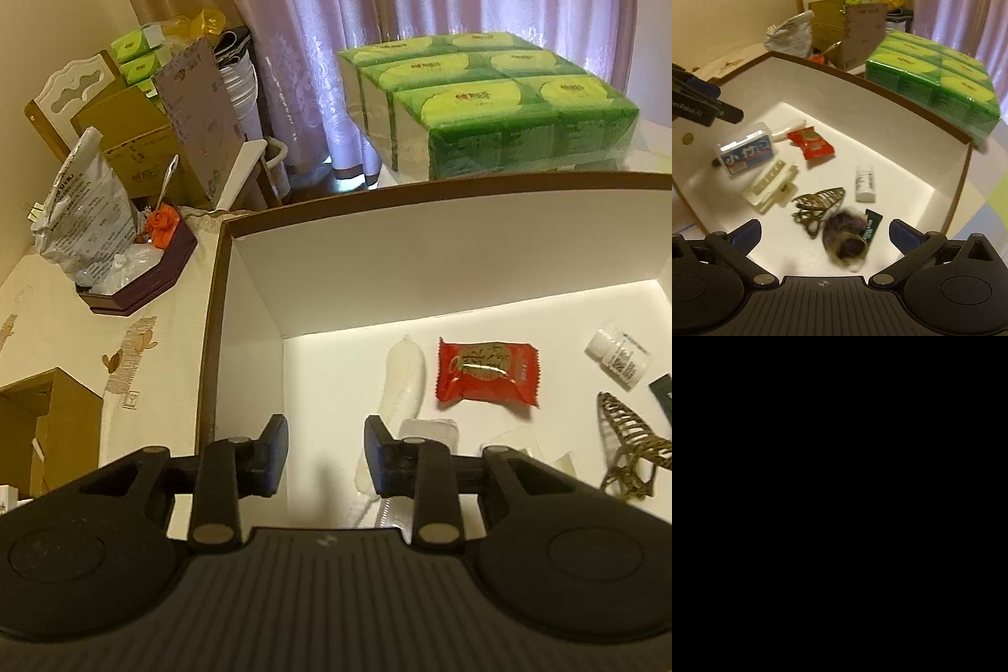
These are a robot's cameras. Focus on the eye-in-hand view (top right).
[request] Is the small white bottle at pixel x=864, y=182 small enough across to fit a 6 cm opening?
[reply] yes
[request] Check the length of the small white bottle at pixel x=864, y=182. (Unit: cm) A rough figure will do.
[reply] about 5 cm
